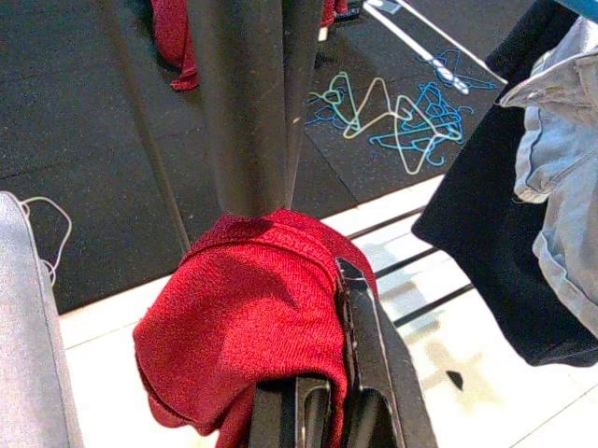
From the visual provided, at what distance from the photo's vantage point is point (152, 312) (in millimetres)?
97

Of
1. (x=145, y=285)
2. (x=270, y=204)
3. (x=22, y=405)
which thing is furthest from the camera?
(x=145, y=285)

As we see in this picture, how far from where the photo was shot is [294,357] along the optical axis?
0.224 feet

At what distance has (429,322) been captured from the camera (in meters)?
0.89

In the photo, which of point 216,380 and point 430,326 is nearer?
point 216,380

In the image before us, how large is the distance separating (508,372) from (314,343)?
37.35 inches

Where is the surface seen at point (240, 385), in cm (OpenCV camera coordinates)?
(-1.2, 3.2, 7.3)

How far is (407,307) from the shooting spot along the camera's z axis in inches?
35.51

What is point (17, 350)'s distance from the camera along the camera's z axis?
429mm

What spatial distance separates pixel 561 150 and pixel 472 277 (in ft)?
0.99

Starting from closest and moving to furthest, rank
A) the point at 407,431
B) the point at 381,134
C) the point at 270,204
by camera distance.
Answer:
the point at 407,431 < the point at 270,204 < the point at 381,134

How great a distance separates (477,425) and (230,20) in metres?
0.92

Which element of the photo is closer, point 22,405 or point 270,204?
point 270,204

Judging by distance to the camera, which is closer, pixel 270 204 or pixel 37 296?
pixel 270 204

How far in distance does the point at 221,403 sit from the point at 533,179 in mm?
458

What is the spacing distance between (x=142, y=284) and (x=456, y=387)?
28.89 inches

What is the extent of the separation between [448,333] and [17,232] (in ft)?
2.83

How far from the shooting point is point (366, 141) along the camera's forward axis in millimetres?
1217

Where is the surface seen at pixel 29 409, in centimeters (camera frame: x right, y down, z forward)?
(-28.6, 19.7, 39.6)

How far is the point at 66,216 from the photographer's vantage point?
944mm

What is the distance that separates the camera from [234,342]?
8.1 centimetres

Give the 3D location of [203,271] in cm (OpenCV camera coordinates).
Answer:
(-2.3, 1.1, 8.7)

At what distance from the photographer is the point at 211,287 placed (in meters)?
0.09
